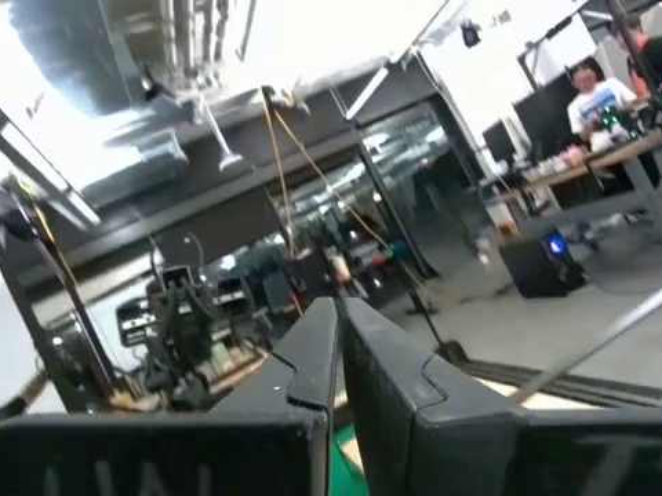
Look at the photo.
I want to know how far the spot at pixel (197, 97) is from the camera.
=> 3.85 m
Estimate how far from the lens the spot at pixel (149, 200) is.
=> 4.00 m
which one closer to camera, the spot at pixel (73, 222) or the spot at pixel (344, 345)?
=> the spot at pixel (344, 345)
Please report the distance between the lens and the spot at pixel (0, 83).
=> 2.61 m
